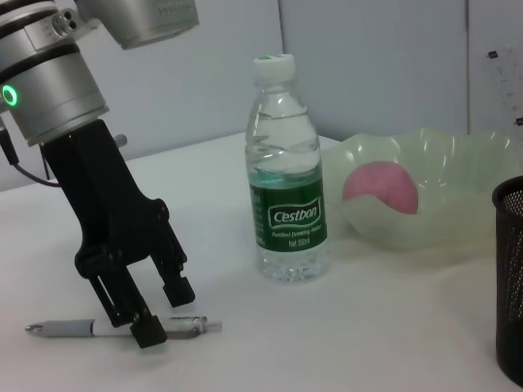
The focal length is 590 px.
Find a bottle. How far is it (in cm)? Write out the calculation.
Location: (284, 166)
Endpoints: (272, 56), (296, 279)
Size in pixels = √((296 - 272)² + (279 - 56)²) = 224 px
Actual size ≈ 17.7 cm
Distance = focal length · actual size / size in pixels = 590 · 17.7 / 224 = 46.6 cm
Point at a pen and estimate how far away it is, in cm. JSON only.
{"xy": [179, 328], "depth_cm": 42.6}
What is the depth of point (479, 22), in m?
0.591
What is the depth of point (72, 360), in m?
0.410
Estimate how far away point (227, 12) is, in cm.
90.1
